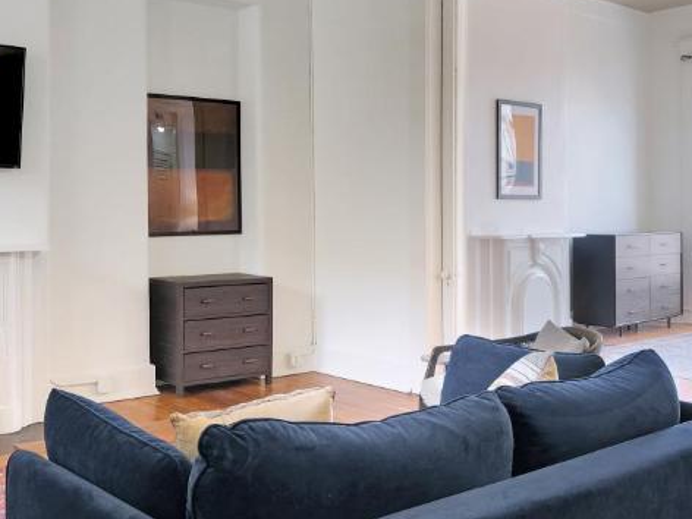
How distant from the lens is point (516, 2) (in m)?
6.91

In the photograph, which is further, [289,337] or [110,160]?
[289,337]

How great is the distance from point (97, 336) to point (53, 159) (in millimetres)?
1094

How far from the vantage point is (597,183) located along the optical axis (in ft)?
28.5

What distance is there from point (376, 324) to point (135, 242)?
66.0 inches

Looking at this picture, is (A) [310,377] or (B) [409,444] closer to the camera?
(B) [409,444]

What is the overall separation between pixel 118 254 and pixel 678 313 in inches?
226

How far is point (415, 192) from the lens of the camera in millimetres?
5584

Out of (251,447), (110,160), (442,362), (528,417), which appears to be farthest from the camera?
(110,160)

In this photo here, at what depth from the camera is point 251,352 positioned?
569 cm

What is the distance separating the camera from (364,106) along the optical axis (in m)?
5.87

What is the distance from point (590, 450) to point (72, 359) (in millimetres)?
3634

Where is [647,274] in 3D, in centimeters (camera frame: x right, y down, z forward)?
(260, 12, 837)

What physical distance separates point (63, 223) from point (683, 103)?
6.51 m

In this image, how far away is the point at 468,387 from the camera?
2855 mm

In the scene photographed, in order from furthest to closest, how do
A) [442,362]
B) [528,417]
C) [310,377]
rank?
[310,377], [442,362], [528,417]

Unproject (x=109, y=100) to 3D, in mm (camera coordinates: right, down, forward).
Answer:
(-1411, -950, 5085)

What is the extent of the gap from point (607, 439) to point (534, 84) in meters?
5.34

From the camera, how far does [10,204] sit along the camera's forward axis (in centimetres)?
444

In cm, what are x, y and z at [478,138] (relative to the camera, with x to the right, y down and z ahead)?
(95, -89, 666)

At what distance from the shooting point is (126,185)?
5.22 m

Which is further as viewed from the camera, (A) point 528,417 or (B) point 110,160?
(B) point 110,160

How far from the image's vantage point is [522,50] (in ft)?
23.0
